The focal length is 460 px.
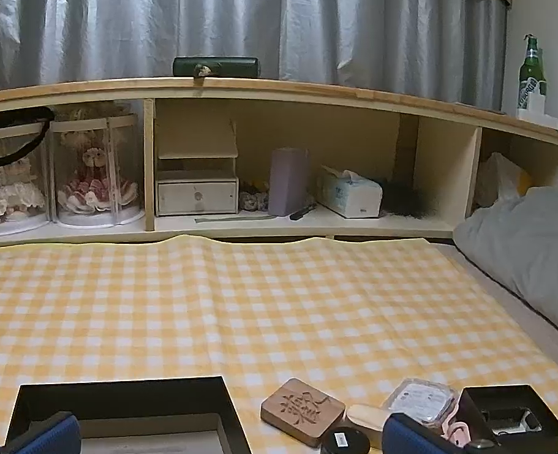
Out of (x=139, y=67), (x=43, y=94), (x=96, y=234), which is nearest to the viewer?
(x=43, y=94)

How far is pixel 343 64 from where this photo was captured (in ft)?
3.79

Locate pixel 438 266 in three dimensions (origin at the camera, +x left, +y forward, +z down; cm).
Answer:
(-31.7, 86.7, 6.8)

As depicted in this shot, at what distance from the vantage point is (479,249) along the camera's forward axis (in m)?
0.89

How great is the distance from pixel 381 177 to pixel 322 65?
33.6cm

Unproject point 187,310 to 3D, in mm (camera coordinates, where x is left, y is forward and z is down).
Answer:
(131, 637, 118)

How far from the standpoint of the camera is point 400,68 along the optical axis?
1208mm

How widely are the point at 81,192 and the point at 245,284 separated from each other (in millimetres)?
398

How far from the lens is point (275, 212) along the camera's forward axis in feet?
3.22

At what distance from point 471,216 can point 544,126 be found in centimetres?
33.9

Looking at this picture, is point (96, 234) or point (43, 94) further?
point (96, 234)

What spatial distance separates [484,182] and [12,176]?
45.61 inches

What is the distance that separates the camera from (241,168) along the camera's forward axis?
1061mm

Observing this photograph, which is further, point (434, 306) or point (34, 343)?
point (434, 306)

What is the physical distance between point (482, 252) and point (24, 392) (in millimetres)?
849

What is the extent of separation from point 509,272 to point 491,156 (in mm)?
483

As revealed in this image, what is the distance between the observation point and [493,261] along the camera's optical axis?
848 millimetres

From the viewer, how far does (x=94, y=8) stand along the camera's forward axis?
36.81 inches

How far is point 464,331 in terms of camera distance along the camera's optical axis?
660mm

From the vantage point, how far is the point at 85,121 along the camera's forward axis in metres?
0.81

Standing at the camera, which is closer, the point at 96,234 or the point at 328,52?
the point at 96,234

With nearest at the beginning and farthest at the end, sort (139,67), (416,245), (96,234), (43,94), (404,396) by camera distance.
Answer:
(404,396), (43,94), (96,234), (416,245), (139,67)

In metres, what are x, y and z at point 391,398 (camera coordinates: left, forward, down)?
(-0.136, 0.500, 0.196)
